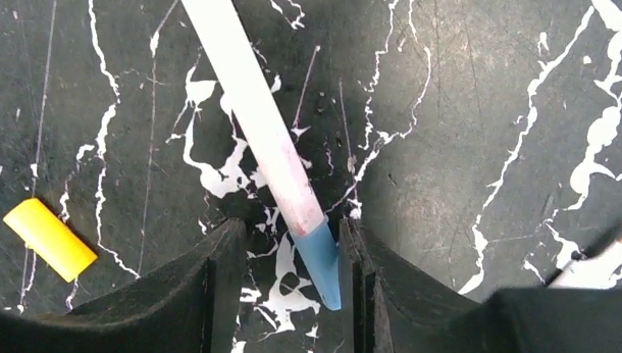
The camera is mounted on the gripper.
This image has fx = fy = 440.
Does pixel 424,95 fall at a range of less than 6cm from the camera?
no
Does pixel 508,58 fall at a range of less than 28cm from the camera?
yes
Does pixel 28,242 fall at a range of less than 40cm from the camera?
yes
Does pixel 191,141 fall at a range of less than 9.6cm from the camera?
no
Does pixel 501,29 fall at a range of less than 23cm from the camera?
yes
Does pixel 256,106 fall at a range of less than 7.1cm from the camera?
no
